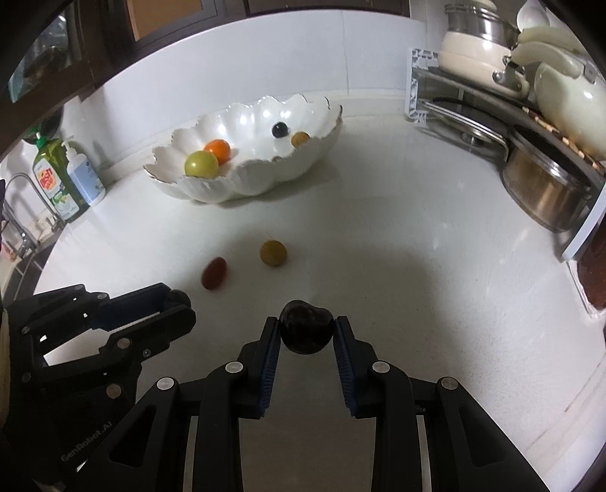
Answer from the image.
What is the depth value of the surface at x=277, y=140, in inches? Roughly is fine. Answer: about 14 in
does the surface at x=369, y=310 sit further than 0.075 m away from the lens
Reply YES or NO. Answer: YES
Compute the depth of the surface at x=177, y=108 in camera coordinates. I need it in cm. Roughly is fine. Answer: about 35 cm
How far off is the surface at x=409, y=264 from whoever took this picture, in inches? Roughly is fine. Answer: about 8 in
